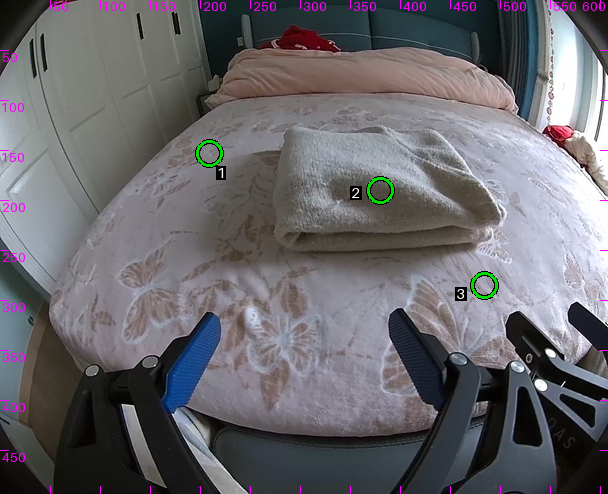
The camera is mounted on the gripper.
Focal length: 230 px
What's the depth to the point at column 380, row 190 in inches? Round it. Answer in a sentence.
Looking through the camera, the point at column 380, row 190 is about 8 in away.
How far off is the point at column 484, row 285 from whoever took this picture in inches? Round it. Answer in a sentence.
Along the camera's viewing axis, the point at column 484, row 285 is 7 in out.
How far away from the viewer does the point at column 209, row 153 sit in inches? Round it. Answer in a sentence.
From the lens, the point at column 209, row 153 is about 18 in away.
